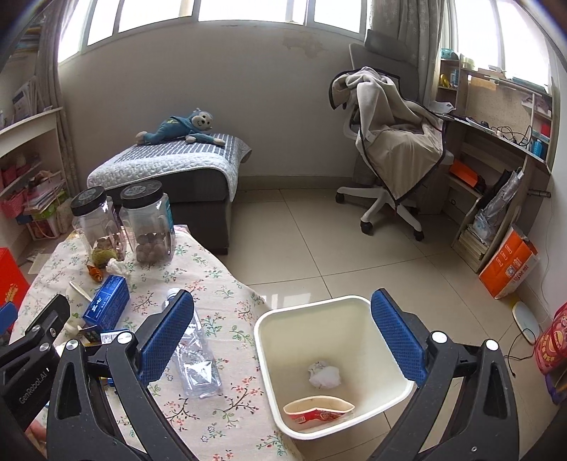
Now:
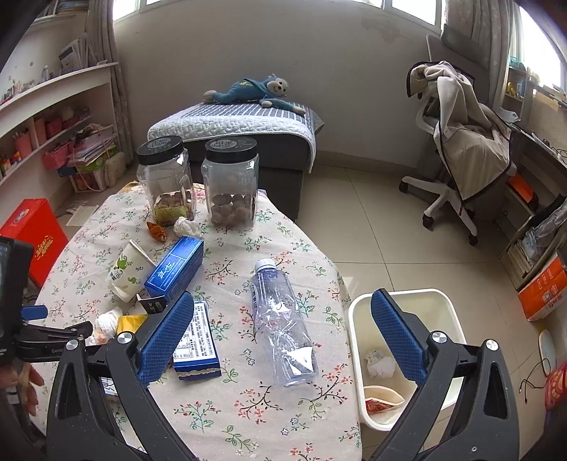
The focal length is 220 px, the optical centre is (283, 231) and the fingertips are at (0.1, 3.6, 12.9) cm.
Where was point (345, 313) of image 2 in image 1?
[253, 330]
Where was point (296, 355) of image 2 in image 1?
[196, 369]
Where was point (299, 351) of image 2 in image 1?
[197, 366]
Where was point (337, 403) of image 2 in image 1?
[249, 413]
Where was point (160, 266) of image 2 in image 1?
[93, 301]
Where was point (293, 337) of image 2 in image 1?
[202, 355]
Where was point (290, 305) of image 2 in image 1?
[195, 327]
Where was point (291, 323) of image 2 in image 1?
[193, 343]
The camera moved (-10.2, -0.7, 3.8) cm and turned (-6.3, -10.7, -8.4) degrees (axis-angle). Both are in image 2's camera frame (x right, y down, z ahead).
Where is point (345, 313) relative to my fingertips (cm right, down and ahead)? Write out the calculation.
In image 1: (253, 330)
Lens distortion: too large to triangulate
Depth: about 31.1 cm
Right of the camera: about 9.5 cm
Down from the camera: about 12.6 cm
Offset = (right, down, depth) - fingertips = (9.5, 12.6, 31.1) - (0.1, 3.6, 12.9) = (9.4, 9.0, 18.2) cm
Between the fingers? no
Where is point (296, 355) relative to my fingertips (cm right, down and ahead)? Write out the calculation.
In image 1: (196, 369)
Lens distortion: too large to triangulate
Depth: about 21.7 cm
Right of the camera: about 1.4 cm
Down from the camera: about 13.9 cm
Offset = (right, down, depth) - fingertips = (1.4, 13.9, 21.7) - (0.1, 3.6, 12.9) = (1.3, 10.3, 8.8) cm
Between the fingers? no
